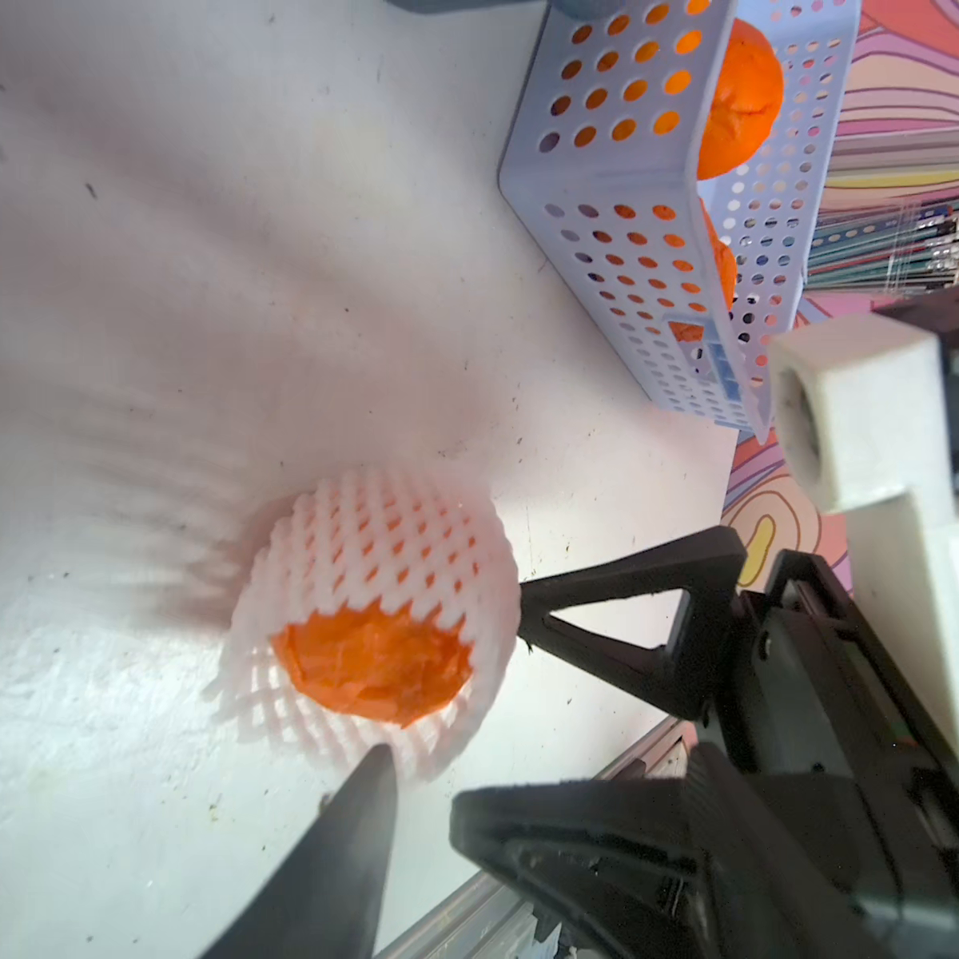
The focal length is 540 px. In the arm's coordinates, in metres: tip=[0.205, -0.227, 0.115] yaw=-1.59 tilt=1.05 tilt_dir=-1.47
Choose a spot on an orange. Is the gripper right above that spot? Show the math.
Orange: at (382, 667)
Where the gripper would land: (300, 648)
Error right in the picture ≈ 0.010 m
Error up in the picture ≈ -0.007 m
Picture right, in the arm's axes = (cos(yaw), sin(yaw)) = (cos(-1.59), sin(-1.59)) = (-0.019, -1.000)
Picture up, in the arm's axes = (-sin(yaw), cos(yaw)) = (1.000, -0.019)
Move = error right * picture right + error up * picture up = 0.010 * (-0.019, -1.000) + (-0.007) * (1.000, -0.019) = (-0.007, -0.010) m
Target = tip + move = (0.205, -0.227) + (-0.007, -0.010) = (0.198, -0.237) m
Length of the move = sqrt((-0.007)^2 + (-0.010)^2) = 0.012 m
Lined up (within 0.02 m)? 0.012 < 0.02, so yes
